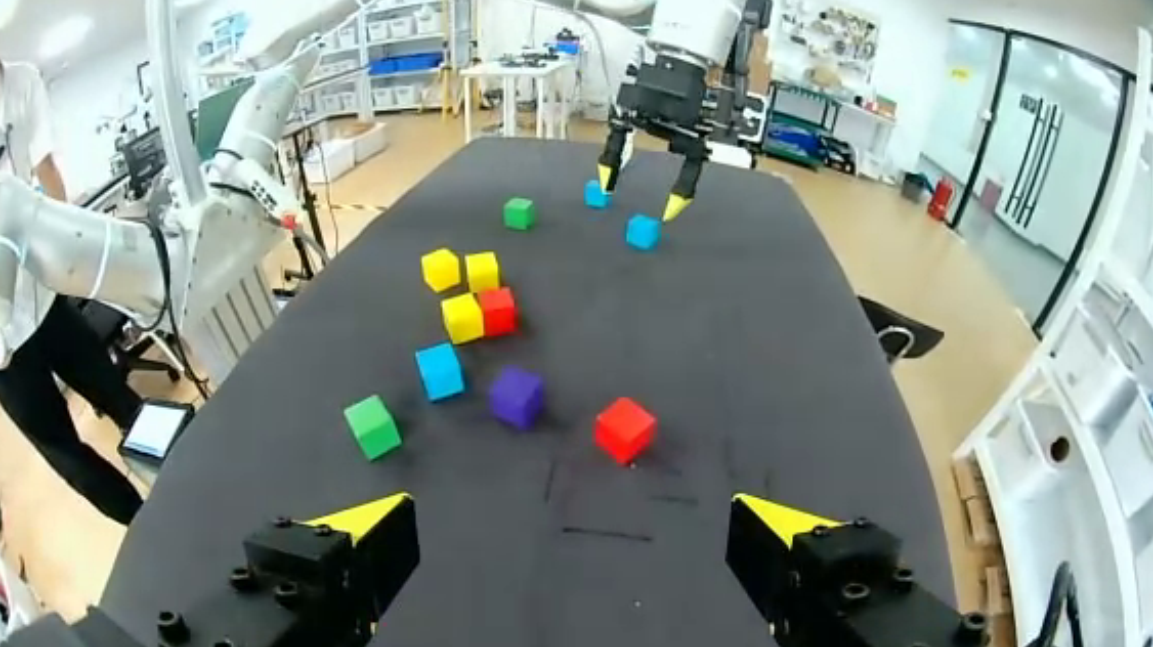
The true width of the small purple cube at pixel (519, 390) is 41 mm.
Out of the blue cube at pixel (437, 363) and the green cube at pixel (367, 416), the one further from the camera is the blue cube.
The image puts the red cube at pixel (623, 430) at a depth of 290 mm.
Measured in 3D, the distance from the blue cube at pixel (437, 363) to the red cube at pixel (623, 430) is 151 mm.
